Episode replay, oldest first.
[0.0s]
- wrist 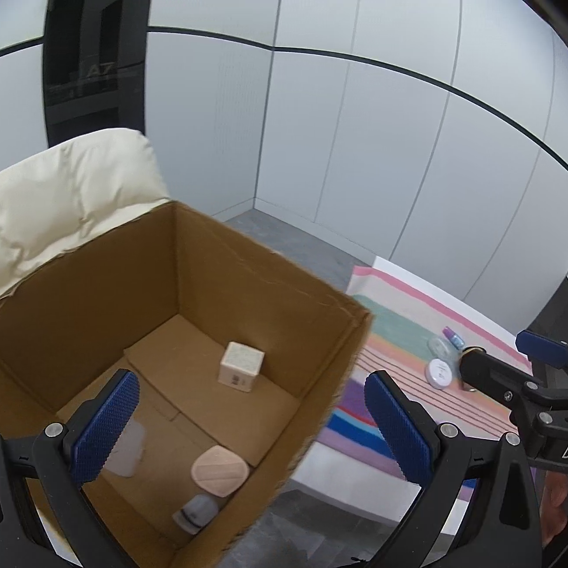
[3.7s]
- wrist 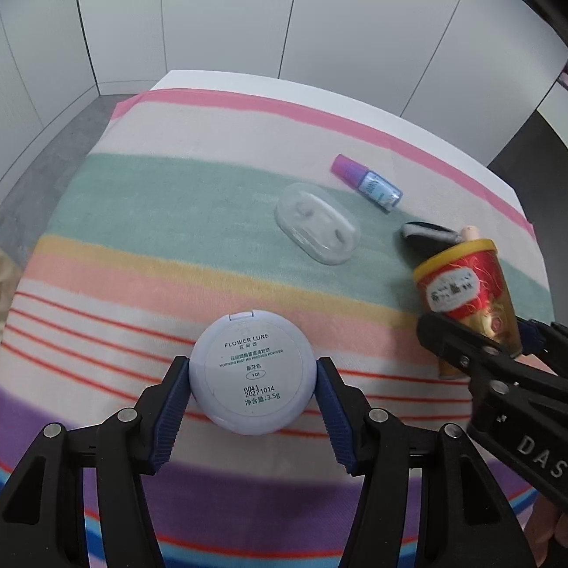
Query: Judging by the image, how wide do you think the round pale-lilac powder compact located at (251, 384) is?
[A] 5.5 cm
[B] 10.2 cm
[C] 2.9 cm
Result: [A] 5.5 cm
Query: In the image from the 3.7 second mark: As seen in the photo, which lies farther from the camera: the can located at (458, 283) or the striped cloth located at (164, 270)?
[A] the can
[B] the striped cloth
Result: [B] the striped cloth
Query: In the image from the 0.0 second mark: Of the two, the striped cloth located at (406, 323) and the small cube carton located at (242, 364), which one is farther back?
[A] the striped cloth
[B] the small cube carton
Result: [A] the striped cloth
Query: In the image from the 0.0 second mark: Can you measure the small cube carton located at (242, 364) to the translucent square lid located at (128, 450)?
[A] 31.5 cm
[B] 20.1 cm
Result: [B] 20.1 cm
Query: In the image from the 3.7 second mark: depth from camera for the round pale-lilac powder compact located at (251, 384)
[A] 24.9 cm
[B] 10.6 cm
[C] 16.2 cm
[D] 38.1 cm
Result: [B] 10.6 cm
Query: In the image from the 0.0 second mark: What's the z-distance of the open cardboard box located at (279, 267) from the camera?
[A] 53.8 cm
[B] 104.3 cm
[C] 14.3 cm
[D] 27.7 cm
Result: [D] 27.7 cm
